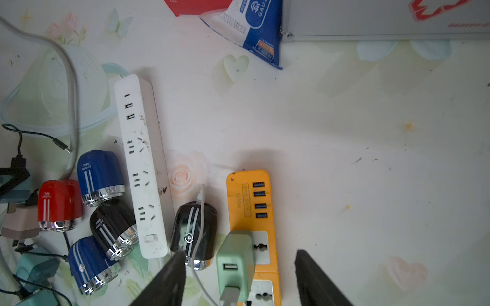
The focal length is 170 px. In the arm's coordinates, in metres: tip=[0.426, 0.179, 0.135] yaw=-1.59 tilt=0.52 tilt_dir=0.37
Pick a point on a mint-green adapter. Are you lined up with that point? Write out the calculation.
Mint-green adapter: at (236, 254)
Spot straight below the gripper: (260, 209)
Gap right in the image: about -0.016 m
Gap up in the image: about -0.024 m
Image right, in the arm's axes = (cos(yaw), sin(yaw)) = (cos(-1.59), sin(-1.59)) = (-0.019, -1.000)
Image up, in the arm's axes = (-sin(yaw), cos(yaw)) = (1.000, -0.019)
Move = gap right * image right + gap up * image up = -0.016 * (-0.019, -1.000) + (-0.024) * (1.000, -0.019) = (-0.024, 0.016) m
New position = tip + move = (0.426, 0.179) + (-0.024, 0.016) = (0.402, 0.195) m
Length of the move = sqrt((-0.024)^2 + 0.016^2) = 0.029 m
Lined up (within 0.02 m)? 0.029 >= 0.02, so no
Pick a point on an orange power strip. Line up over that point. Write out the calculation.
Orange power strip: at (246, 201)
Spot straight below the gripper: (260, 209)
Gap right in the image: about -0.015 m
Gap up in the image: about 0.008 m
Image right, in the arm's axes = (cos(yaw), sin(yaw)) = (cos(-1.59), sin(-1.59)) = (-0.019, -1.000)
Image up, in the arm's axes = (-sin(yaw), cos(yaw)) = (1.000, -0.019)
Move = gap right * image right + gap up * image up = -0.015 * (-0.019, -1.000) + 0.008 * (1.000, -0.019) = (0.008, 0.015) m
New position = tip + move = (0.426, 0.179) + (0.008, 0.015) = (0.434, 0.194) m
Length of the move = sqrt(0.008^2 + 0.015^2) = 0.017 m
Already lined up (within 0.02 m)? 0.017 < 0.02, so yes
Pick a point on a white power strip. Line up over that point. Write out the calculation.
White power strip: at (140, 164)
Spot straight below the gripper: (260, 209)
Gap right in the image: about -0.158 m
Gap up in the image: about 0.045 m
Image right, in the arm's axes = (cos(yaw), sin(yaw)) = (cos(-1.59), sin(-1.59)) = (-0.019, -1.000)
Image up, in the arm's axes = (-sin(yaw), cos(yaw)) = (1.000, -0.019)
Move = gap right * image right + gap up * image up = -0.158 * (-0.019, -1.000) + 0.045 * (1.000, -0.019) = (0.048, 0.157) m
New position = tip + move = (0.426, 0.179) + (0.048, 0.157) = (0.474, 0.336) m
Length of the move = sqrt(0.048^2 + 0.157^2) = 0.164 m
Already lined up (within 0.02 m)? 0.164 >= 0.02, so no
